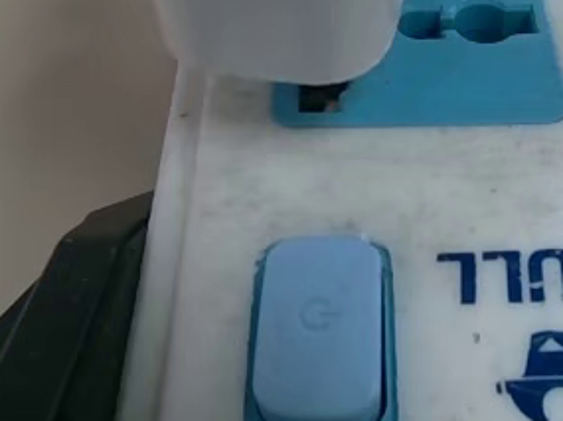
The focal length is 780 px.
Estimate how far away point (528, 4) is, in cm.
9.1
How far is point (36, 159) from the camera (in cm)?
12.2
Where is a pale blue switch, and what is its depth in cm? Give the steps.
Pixel: (319, 311)
Opposite edges: (255, 336), (382, 336)
Size in pixels = 382 - 255 = 127 px
Physical size ~ 1.1 cm
Distance from the camera = focal length * physical size / size in pixels = 780 * 1.1 / 127 = 6.8 cm
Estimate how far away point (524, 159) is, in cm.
7.8
